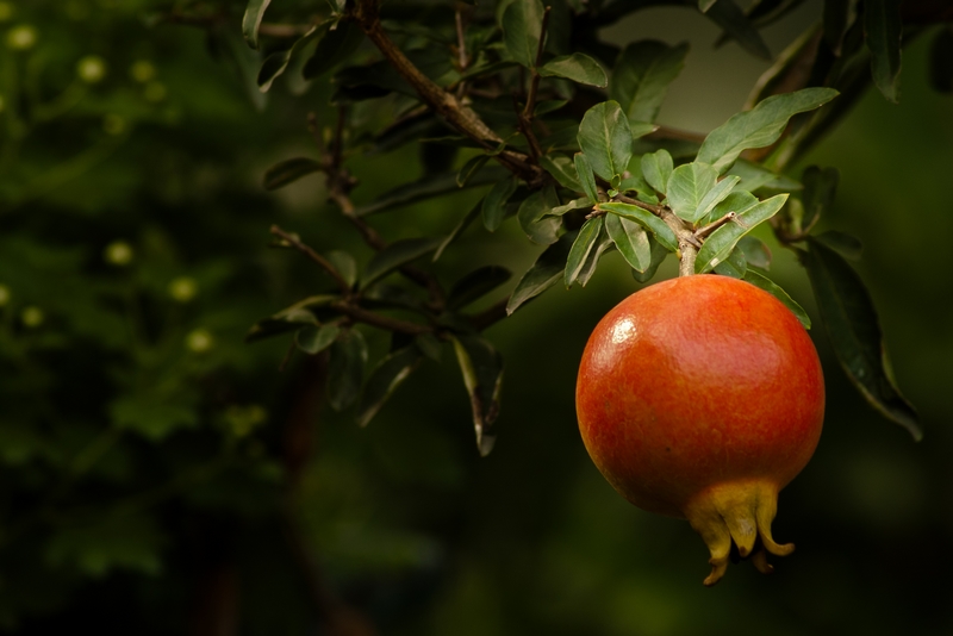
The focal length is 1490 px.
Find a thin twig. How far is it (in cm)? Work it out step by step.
Pixel: (536, 69)
Endpoints: (527, 120), (548, 7)
Span in the image = √((548 − 527)² + (120 − 7)²) = 115 px
Real span ≈ 3.7 cm
Distance from the camera = focal length × real span / span in the image = 1490 × 3.7 / 115 = 47.9 cm
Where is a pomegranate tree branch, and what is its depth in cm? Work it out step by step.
Pixel: (380, 319)
Endpoints: (330, 305), (431, 332)
Span in the image = √((431 − 330)² + (332 − 305)²) = 105 px
Real span ≈ 3.9 cm
Distance from the camera = focal length × real span / span in the image = 1490 × 3.9 / 105 = 55.3 cm
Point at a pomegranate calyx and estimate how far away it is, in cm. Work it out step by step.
Pixel: (736, 523)
Endpoints: (715, 485), (766, 573)
Span in the image = √((766 − 715)² + (573 − 485)²) = 102 px
Real span ≈ 3.0 cm
Distance from the camera = focal length × real span / span in the image = 1490 × 3.0 / 102 = 43.8 cm
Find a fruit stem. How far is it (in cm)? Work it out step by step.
Pixel: (683, 241)
Endpoints: (666, 205), (693, 273)
Span in the image = √((693 − 666)² + (273 − 205)²) = 73 px
Real span ≈ 2.2 cm
Distance from the camera = focal length × real span / span in the image = 1490 × 2.2 / 73 = 44.9 cm
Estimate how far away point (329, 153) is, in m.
0.614
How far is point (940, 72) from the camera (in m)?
0.706
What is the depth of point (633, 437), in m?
0.424
